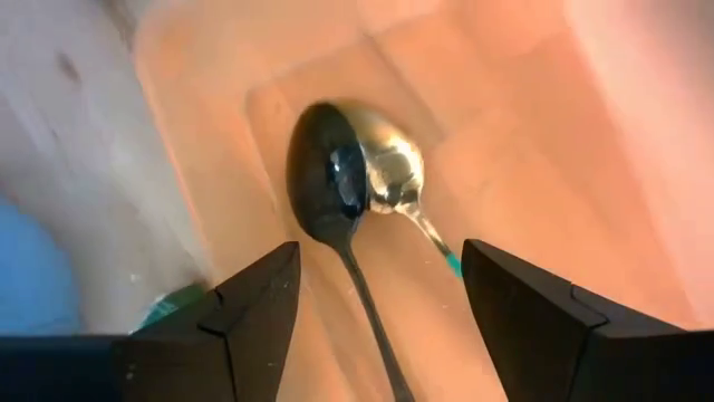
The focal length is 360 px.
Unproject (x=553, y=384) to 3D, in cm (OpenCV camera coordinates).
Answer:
(3.7, 3.5, 6.7)

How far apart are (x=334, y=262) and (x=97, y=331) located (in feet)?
0.455

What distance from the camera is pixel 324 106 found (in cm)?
16.7

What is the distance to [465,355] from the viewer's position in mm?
179

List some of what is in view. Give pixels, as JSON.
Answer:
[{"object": "green handle", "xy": [454, 264]}]

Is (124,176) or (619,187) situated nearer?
(619,187)

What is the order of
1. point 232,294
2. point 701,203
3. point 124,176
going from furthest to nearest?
point 124,176, point 701,203, point 232,294

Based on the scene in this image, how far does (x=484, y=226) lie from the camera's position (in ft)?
0.589

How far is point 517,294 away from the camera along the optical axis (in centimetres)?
7.8

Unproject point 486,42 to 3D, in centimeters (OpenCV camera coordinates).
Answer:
(6.6, -7.7, 18.0)

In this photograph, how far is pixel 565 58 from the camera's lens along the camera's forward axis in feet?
0.576

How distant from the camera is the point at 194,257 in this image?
19.5cm

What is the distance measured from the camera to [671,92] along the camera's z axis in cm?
16.8

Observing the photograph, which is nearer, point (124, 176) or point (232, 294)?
point (232, 294)

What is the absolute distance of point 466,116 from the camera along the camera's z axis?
18.1cm

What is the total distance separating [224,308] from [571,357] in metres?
0.062

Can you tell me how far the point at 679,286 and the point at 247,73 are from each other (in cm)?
23.7

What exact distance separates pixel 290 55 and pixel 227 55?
35 mm
